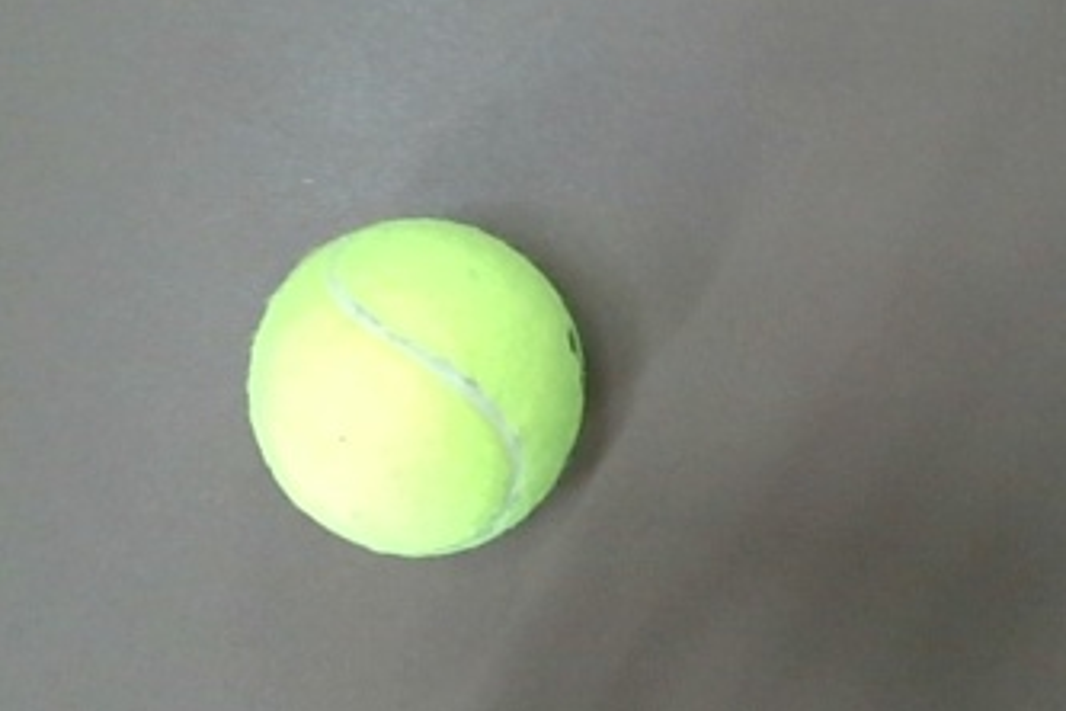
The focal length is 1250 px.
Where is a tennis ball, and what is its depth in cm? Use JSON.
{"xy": [417, 363], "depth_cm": 22.4}
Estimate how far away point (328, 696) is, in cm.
28.6
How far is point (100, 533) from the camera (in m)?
0.284
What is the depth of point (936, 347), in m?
0.270
